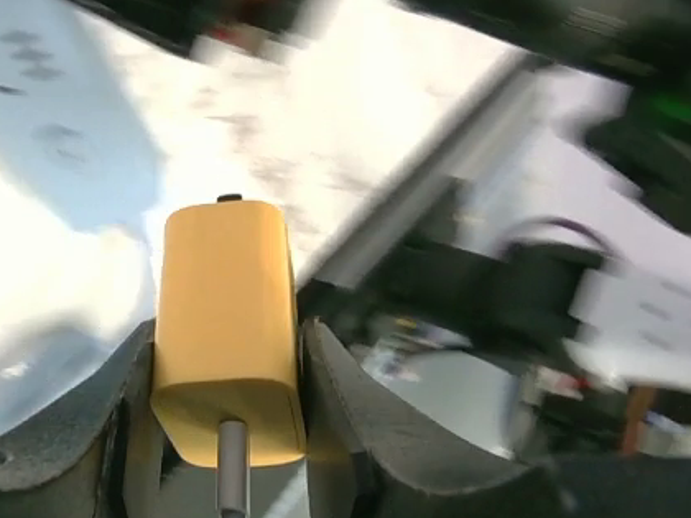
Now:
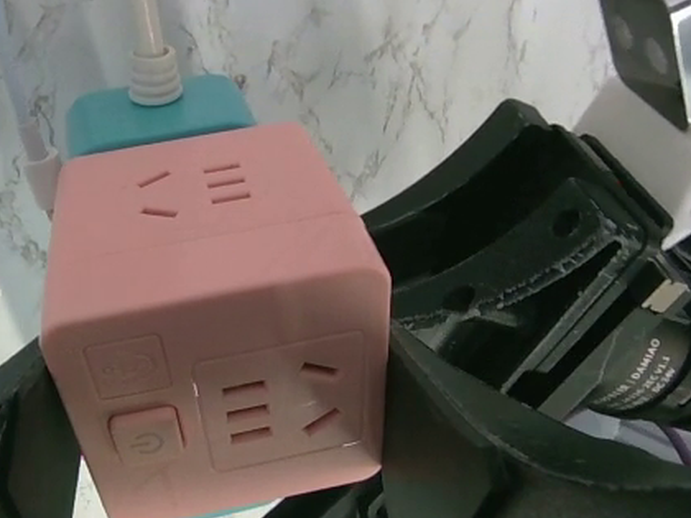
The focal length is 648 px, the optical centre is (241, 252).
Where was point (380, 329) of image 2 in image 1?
moved
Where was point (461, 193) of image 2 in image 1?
moved
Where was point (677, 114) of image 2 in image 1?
moved
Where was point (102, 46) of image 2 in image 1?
out of view
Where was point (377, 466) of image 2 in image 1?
on the gripper
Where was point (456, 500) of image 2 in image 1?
on the gripper
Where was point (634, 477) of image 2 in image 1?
on the gripper
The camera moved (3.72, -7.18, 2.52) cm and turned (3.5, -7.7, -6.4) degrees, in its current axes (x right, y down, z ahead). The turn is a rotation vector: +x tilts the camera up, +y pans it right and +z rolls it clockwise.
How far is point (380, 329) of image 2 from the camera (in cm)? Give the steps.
In image 1: it moved, so can't triangulate
Depth by eye ~ 11.2 cm
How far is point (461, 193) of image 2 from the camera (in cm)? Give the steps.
In image 1: it moved, so can't triangulate
Depth by eye ~ 20.3 cm
